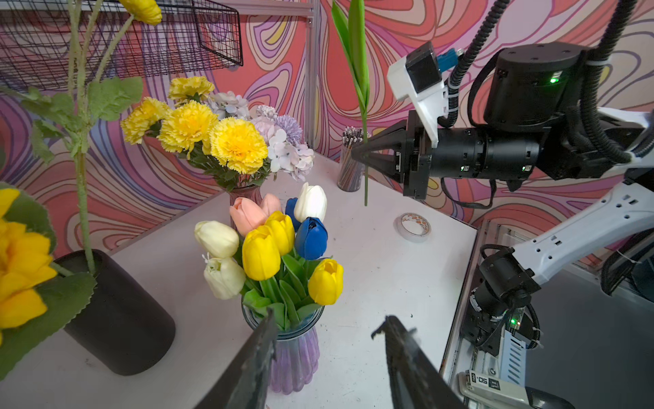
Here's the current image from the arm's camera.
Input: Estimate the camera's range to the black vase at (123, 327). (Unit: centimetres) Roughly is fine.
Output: The depth is 32 cm.
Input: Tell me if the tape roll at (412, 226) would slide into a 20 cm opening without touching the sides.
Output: Yes.
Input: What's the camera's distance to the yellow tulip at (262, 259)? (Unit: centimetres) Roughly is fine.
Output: Looks like 20 cm.
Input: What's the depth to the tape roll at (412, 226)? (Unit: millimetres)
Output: It's 674 mm away.
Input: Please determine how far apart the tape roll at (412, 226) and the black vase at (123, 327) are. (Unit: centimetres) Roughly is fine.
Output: Somewhere around 65 cm.
